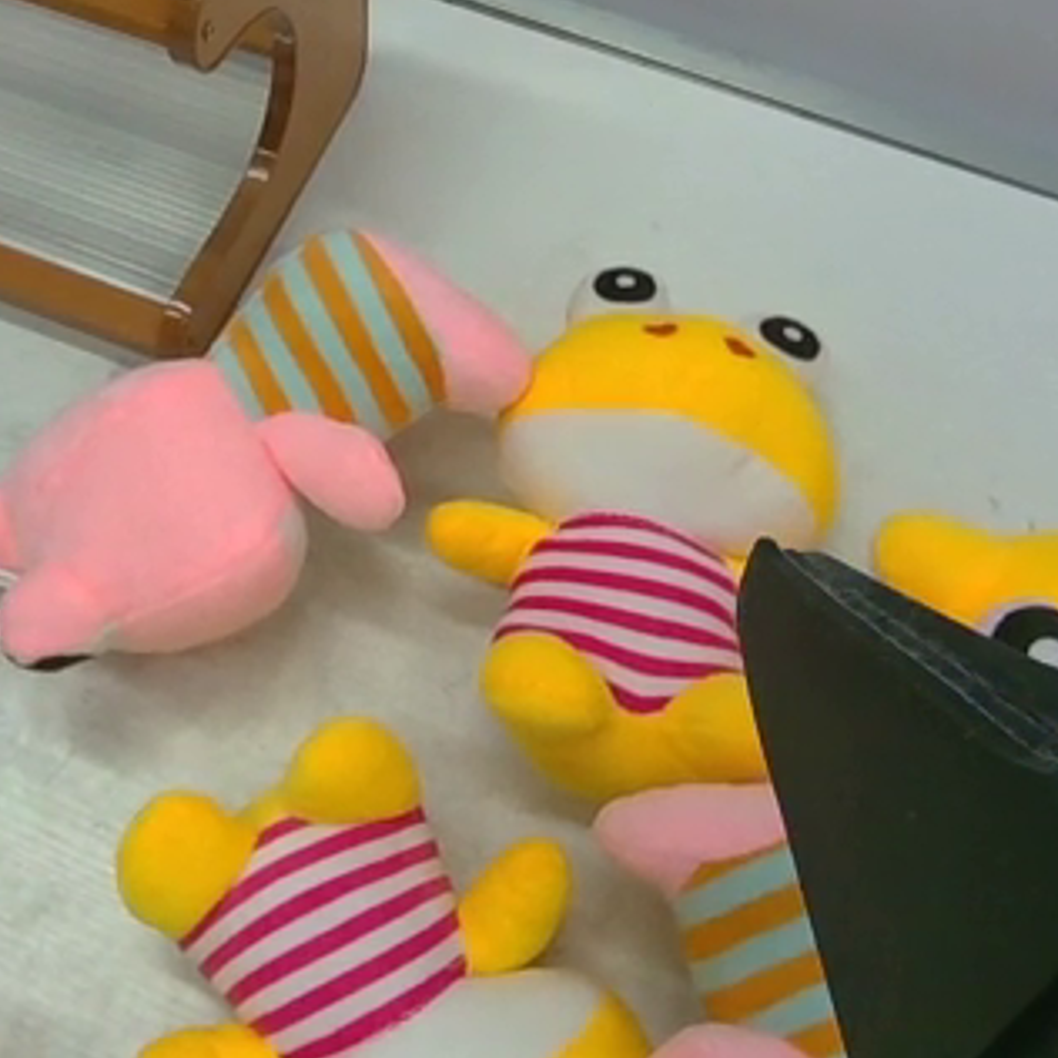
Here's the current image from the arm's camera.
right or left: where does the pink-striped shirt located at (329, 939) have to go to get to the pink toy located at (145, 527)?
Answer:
left
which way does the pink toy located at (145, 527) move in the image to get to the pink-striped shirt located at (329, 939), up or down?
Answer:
down
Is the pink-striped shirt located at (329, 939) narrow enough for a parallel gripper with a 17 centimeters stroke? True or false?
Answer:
true
